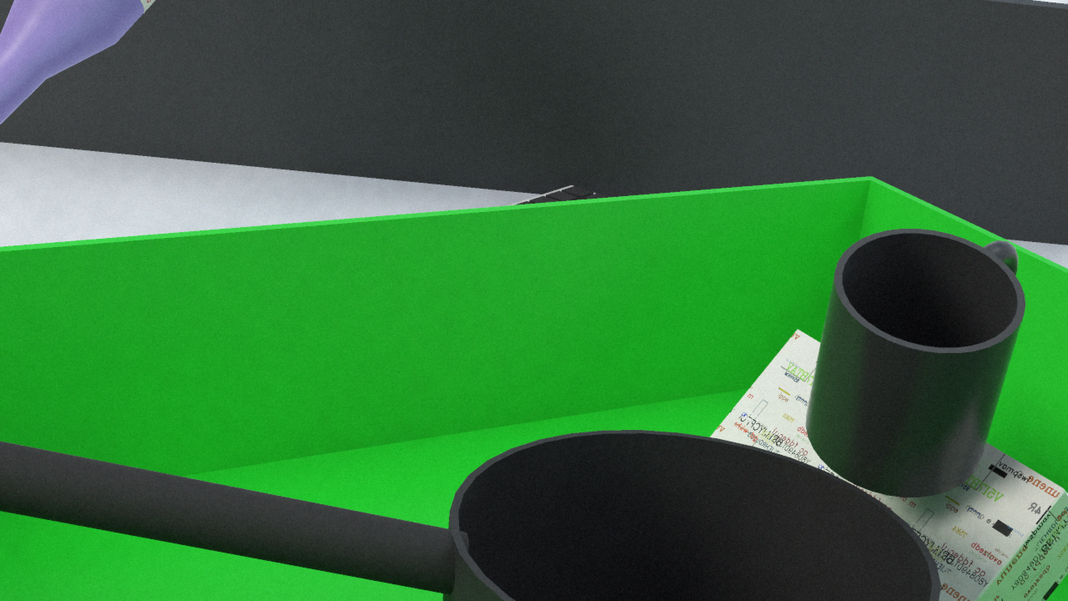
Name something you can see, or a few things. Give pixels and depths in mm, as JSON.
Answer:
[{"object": "mug", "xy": [904, 389], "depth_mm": 680}]

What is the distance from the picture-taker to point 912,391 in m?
0.680

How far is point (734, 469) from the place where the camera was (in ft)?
2.300

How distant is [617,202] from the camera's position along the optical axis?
899 mm

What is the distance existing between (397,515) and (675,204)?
8.82 inches

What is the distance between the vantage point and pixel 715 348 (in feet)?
3.185

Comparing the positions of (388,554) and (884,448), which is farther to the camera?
(884,448)

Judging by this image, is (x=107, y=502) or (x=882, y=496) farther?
(x=882, y=496)

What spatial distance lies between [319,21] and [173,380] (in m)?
0.489

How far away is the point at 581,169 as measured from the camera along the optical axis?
4.211 feet

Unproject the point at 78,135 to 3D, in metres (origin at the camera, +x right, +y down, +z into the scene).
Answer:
(-0.319, -0.115, 1.260)

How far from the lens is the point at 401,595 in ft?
2.459

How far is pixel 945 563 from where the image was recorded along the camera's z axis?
2.363 feet

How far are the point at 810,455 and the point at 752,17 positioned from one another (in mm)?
529

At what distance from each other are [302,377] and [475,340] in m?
0.092

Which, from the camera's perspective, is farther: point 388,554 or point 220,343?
point 220,343

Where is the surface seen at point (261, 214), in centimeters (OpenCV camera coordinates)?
(-17.8, -5.6, 118.0)

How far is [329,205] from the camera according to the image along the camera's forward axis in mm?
1213
